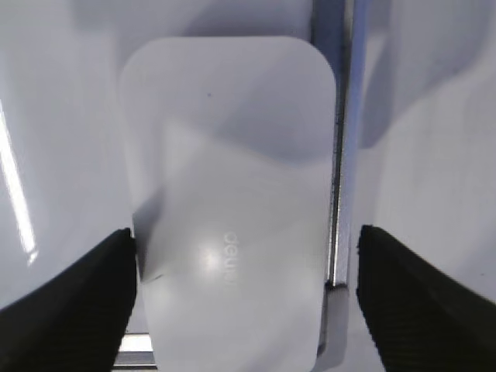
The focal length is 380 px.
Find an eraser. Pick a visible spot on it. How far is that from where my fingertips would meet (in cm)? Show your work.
Where the fingertips would meet: pixel (246, 251), depth ≈ 12.1 cm
Eraser: pixel (225, 131), depth ≈ 10.9 cm
Forward = object depth − fingertip depth = 10.9 − 12.1 = -1.2 cm
Right of the fingertips ≈ -0.6 cm
Down from the fingertips ≈ -3.7 cm
Straight-line distance = √(forward² + right² + down²) = √((-1.2)² + (-0.6)² + (-3.7)²) = 3.9 cm
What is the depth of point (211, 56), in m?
0.107
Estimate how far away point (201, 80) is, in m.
0.107
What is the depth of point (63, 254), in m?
0.164
